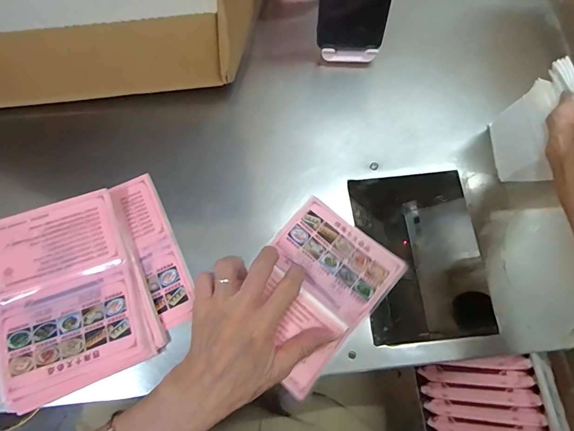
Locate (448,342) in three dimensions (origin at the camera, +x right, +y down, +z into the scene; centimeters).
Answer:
(15.7, 12.4, 33.9)

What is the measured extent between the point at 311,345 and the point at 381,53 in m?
0.35

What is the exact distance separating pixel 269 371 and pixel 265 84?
0.33 meters

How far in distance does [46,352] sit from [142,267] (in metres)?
0.11

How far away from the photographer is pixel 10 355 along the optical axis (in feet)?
1.01

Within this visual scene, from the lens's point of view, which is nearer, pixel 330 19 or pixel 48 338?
pixel 48 338

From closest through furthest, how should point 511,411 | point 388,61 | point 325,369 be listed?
point 325,369 < point 511,411 < point 388,61

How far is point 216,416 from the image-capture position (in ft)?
0.92

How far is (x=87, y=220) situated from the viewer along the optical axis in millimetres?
348

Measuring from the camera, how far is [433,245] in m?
0.51

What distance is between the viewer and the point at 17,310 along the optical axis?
12.69 inches

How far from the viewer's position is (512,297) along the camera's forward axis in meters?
0.36

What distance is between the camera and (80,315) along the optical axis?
1.065 ft

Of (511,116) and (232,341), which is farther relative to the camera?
(511,116)

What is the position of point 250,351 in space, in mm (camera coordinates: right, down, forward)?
(-30, 113, 289)

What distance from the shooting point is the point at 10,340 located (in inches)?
12.26

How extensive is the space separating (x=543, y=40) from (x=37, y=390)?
66.8 cm

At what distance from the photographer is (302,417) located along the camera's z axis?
1.549ft

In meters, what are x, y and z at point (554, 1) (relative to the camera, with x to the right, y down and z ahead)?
(0.341, -0.272, 0.444)

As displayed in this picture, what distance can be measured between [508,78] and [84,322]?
53.0 centimetres

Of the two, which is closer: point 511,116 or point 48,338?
point 48,338

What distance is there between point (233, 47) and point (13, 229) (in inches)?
11.22

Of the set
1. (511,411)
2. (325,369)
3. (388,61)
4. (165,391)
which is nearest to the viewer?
(165,391)
